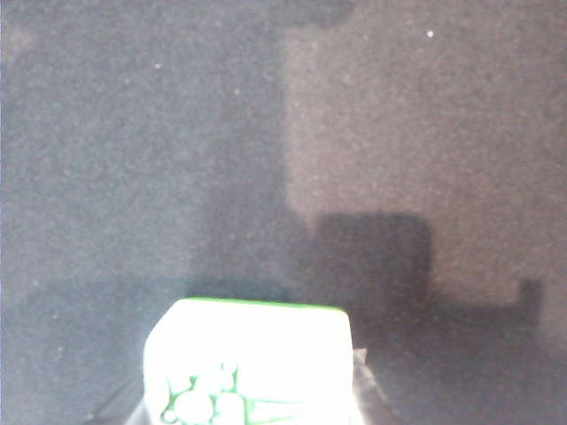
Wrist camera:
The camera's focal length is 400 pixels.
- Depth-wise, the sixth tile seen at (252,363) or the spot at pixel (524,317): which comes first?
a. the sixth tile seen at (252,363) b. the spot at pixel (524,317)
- a. the sixth tile seen at (252,363)
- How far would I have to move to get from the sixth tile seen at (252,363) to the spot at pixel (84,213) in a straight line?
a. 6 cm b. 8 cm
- a. 6 cm
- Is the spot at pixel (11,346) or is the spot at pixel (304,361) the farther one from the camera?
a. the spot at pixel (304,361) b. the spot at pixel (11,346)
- b. the spot at pixel (11,346)
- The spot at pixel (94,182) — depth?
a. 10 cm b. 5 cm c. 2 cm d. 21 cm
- a. 10 cm
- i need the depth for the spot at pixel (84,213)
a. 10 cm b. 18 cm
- a. 10 cm
